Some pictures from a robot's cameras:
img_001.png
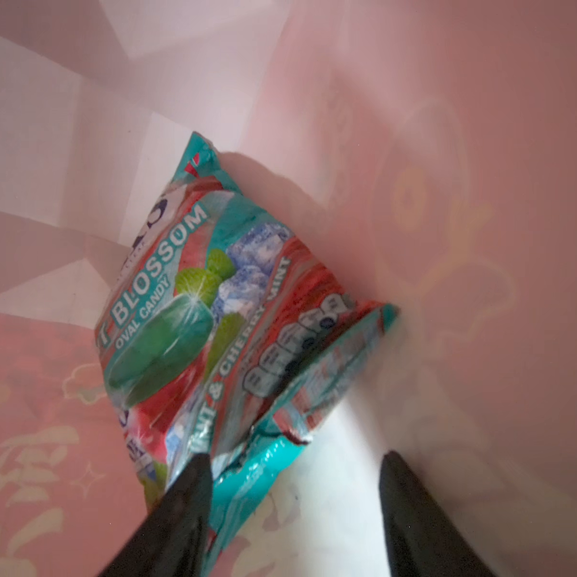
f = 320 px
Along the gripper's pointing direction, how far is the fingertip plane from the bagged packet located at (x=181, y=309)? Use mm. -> 64 millimetres.
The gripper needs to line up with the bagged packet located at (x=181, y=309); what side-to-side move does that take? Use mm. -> 50 millimetres left.
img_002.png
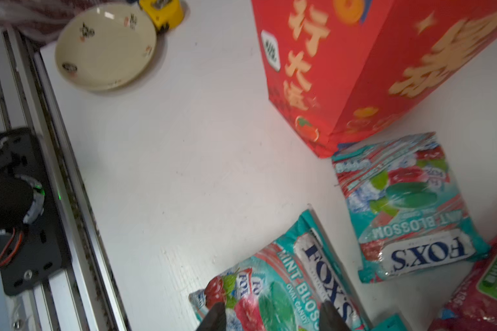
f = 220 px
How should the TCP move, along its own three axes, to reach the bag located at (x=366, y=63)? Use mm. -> 60 millimetres right; 91 millimetres up; 92 millimetres forward.
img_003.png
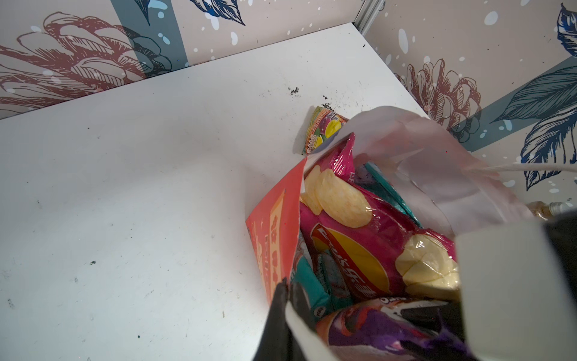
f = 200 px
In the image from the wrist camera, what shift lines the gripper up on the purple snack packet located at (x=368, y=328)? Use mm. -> 57 millimetres right; 63 millimetres down.
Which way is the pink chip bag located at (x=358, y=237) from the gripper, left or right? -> Right.
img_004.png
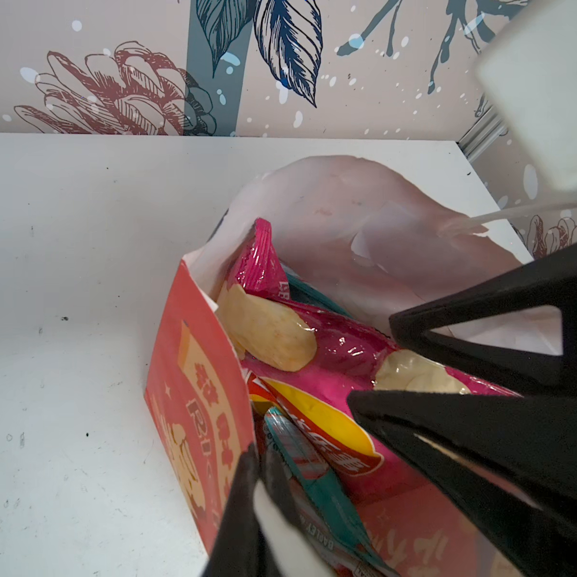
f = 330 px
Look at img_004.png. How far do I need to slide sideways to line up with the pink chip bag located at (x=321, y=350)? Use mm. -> 36 millimetres right.
